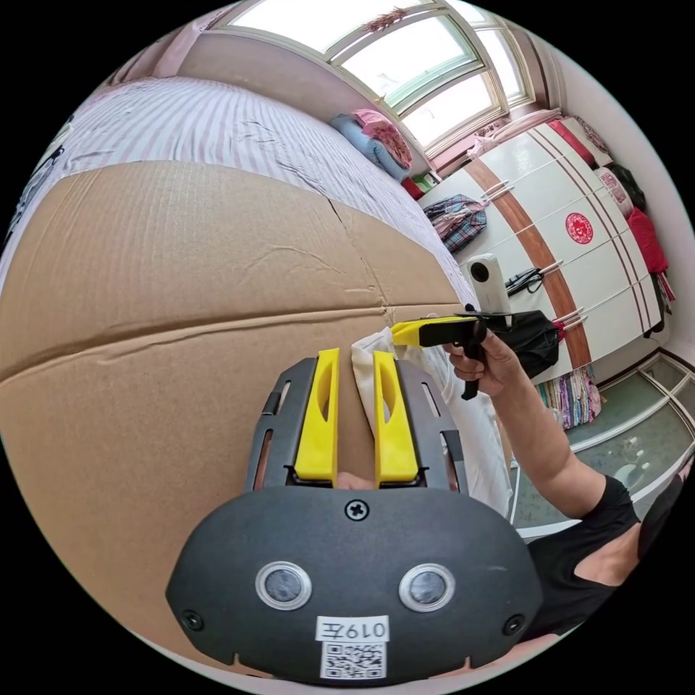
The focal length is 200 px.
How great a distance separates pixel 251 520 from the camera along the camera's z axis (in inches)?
1.64

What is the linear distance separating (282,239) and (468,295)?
153.1 cm

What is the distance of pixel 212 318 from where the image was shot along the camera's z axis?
173 millimetres

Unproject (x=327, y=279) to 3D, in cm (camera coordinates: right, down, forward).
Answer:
(-3.6, -11.3, 31.0)

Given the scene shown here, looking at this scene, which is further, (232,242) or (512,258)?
(512,258)

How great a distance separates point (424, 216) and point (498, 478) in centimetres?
211.9

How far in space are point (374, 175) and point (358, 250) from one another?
1.253 m

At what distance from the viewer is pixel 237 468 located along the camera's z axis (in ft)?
0.471

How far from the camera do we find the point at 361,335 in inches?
12.64

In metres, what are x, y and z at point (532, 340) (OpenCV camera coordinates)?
(2.200, -0.130, 1.870)

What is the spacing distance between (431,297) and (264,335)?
613 millimetres

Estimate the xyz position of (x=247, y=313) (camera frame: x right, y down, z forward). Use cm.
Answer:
(-11.1, -4.2, 20.3)

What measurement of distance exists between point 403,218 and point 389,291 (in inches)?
35.97

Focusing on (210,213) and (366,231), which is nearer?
(210,213)

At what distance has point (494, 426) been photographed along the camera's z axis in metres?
0.656

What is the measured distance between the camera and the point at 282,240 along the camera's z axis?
0.273m

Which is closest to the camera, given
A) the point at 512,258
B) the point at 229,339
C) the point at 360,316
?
the point at 229,339

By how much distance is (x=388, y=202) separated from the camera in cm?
96.9

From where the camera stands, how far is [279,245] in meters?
0.266

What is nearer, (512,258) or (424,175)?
(512,258)

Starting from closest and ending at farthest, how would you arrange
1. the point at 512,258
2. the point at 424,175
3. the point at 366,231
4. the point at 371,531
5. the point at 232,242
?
1. the point at 371,531
2. the point at 232,242
3. the point at 366,231
4. the point at 512,258
5. the point at 424,175

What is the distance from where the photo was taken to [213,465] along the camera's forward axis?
0.130m

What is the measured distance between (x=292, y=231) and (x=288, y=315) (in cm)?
16.5
